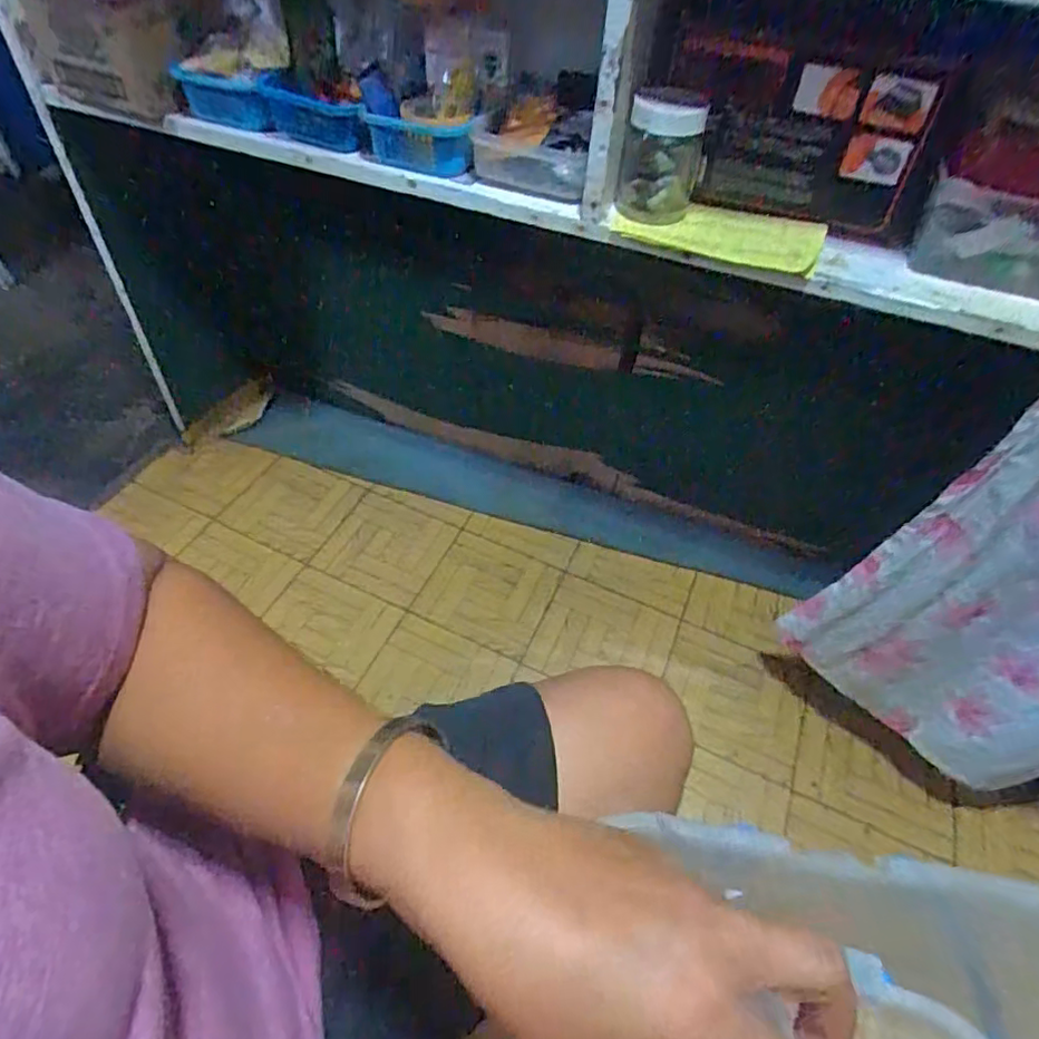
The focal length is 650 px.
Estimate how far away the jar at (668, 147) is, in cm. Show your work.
Edges: (673, 88), (650, 224)
True span ≈ 13.7 cm
Apparent span = √((673 - 650)² + (224 - 88)²) = 138 px
Depth = focal length · true span / apparent span = 650 · 13.7 / 138 = 64.5 cm
